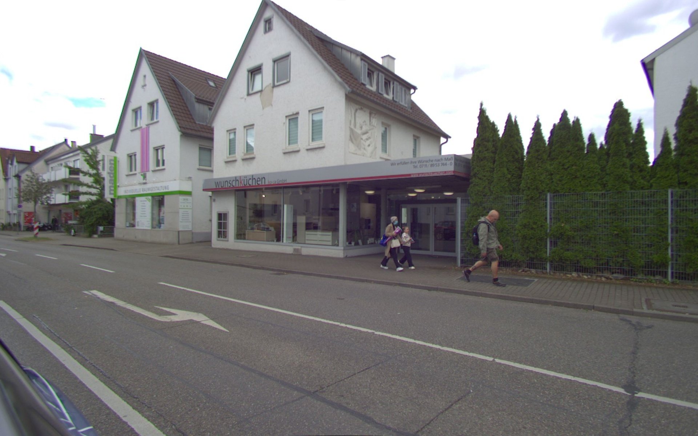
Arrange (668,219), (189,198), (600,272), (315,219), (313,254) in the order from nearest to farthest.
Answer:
(668,219), (600,272), (313,254), (315,219), (189,198)

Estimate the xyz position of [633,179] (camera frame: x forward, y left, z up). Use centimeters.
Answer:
(869, -694, 88)

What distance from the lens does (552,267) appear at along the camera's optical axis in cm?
959

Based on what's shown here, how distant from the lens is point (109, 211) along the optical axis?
102ft

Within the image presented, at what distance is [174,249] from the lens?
18.3 metres

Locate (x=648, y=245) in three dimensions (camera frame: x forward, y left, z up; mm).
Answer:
(8483, -7132, -640)

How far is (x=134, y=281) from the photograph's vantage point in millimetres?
8676

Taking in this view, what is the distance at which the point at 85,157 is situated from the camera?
40.9 metres

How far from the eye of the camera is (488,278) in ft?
29.0

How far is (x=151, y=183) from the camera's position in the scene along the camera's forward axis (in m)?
23.9

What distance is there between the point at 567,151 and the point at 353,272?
649 centimetres

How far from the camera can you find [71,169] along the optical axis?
4055 cm

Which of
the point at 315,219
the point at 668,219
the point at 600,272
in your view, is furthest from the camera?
the point at 315,219

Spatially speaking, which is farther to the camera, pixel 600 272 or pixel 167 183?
pixel 167 183

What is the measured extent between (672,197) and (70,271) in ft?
50.4

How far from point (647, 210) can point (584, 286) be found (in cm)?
263

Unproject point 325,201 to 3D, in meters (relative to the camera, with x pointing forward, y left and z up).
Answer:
(20.97, 1.03, 0.88)

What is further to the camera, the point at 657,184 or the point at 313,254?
the point at 313,254

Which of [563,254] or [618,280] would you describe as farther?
[563,254]

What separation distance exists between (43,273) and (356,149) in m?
10.7

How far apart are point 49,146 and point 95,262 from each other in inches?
2206

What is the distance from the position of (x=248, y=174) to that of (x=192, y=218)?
311 inches

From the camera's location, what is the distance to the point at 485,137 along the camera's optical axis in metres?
10.8
